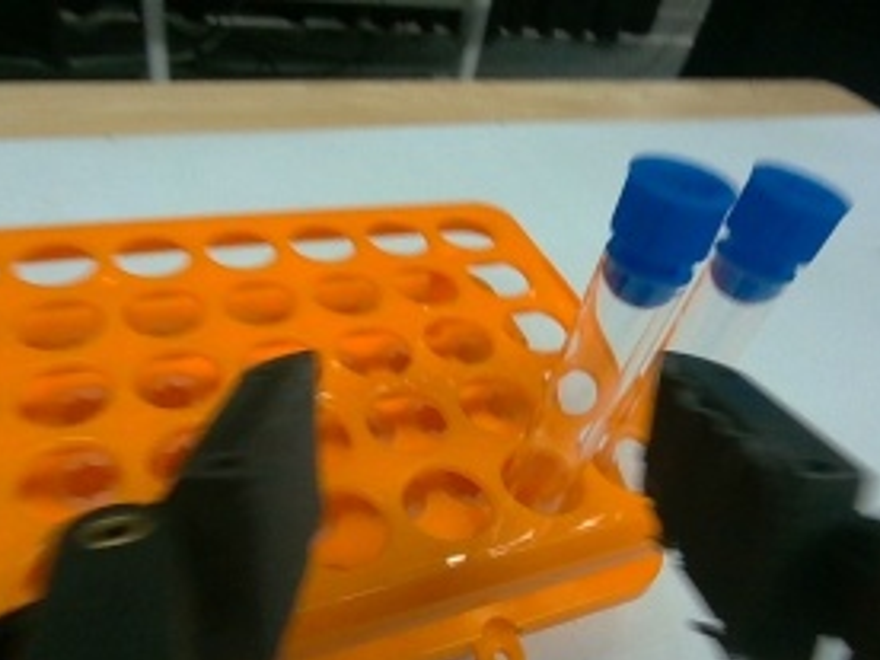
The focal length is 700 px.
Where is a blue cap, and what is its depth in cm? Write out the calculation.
Location: (677, 199)
Edges: (625, 297), (692, 163)
Apparent size = √((692 - 625)² + (297 - 163)²) = 150 px
True size ≈ 2.2 cm
Distance from the camera = focal length · true size / apparent size = 700 · 2.2 / 150 = 10.3 cm
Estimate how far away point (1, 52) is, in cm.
153.9
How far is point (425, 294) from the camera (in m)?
0.196
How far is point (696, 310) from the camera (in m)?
0.127
